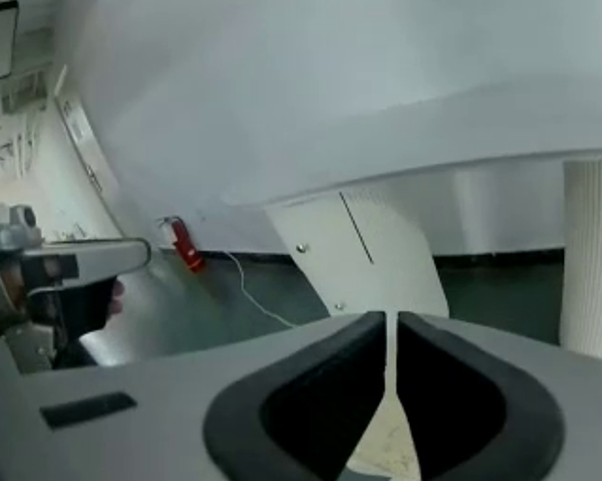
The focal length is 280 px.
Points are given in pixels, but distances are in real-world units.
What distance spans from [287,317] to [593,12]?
66.18 inches

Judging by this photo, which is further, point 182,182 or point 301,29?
point 182,182

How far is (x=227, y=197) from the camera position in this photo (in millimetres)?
672

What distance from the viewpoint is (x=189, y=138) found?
5.126 feet

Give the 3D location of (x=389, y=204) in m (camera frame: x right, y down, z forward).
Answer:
(0.208, -0.081, 0.652)

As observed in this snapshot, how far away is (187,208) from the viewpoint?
6.808 feet

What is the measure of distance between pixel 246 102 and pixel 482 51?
96.2cm

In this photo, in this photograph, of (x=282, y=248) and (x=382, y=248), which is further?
(x=282, y=248)

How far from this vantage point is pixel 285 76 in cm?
97.3

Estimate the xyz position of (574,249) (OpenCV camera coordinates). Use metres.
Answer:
(0.512, 0.051, 0.393)

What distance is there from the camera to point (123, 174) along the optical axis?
2502 millimetres

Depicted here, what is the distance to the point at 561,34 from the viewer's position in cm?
39.4

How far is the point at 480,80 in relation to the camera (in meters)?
0.607

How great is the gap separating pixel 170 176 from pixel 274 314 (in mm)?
1167

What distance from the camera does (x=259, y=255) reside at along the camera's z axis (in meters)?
1.901

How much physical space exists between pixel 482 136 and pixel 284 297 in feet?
4.510

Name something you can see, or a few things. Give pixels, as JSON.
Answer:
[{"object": "stool", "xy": [384, 444]}]

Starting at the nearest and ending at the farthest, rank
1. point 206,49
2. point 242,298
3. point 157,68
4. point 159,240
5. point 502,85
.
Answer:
point 502,85, point 206,49, point 157,68, point 242,298, point 159,240
